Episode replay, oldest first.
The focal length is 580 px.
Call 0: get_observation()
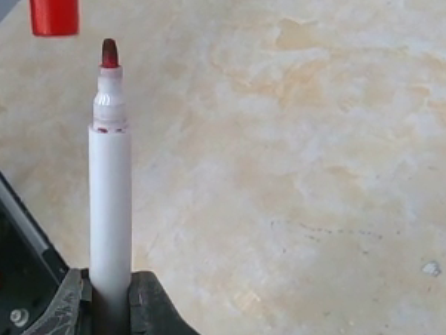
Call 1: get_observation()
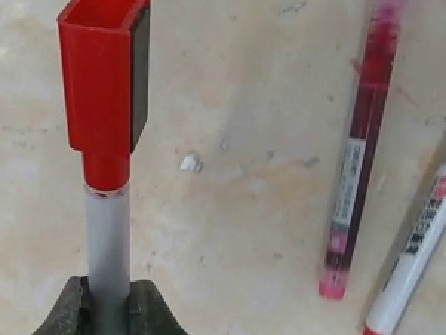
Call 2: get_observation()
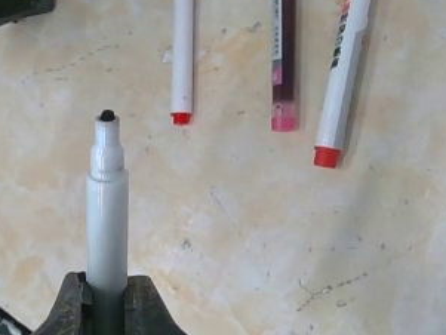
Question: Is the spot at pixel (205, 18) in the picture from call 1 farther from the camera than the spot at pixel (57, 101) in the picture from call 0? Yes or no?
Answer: no

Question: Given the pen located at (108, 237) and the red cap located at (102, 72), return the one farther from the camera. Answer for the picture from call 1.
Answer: the pen

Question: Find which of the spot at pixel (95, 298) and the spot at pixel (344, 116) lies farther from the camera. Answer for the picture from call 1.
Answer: the spot at pixel (344, 116)

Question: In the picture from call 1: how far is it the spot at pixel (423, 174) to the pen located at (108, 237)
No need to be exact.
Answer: 135 millimeters

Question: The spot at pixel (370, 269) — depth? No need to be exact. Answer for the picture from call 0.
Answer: 343 millimeters

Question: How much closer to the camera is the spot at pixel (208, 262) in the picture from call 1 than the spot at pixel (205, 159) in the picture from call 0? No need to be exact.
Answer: 198 millimeters

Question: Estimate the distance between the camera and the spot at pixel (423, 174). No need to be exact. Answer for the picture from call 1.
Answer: 213 millimeters

